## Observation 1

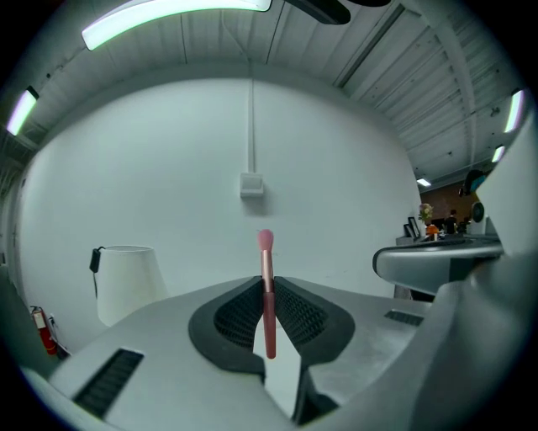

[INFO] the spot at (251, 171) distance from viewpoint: 494 mm.
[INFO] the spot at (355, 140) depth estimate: 727 mm.
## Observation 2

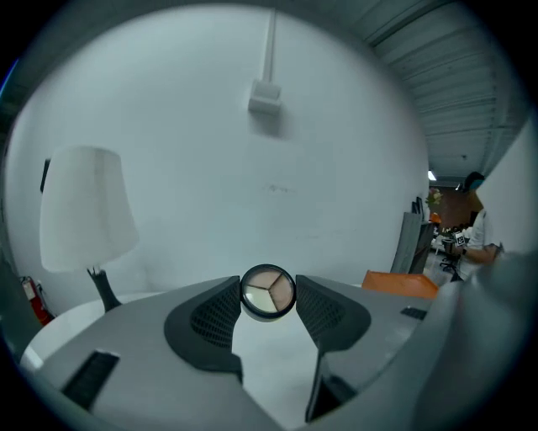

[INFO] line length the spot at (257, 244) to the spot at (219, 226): 123 mm.
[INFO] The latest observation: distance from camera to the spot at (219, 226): 332 mm.
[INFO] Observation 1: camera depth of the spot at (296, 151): 575 mm.
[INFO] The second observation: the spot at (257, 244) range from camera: 369 mm.
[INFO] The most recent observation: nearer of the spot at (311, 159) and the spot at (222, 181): The spot at (222, 181).
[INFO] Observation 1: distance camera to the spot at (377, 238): 626 mm.
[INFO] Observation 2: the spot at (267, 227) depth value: 370 mm.
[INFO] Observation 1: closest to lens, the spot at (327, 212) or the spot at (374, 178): The spot at (327, 212).
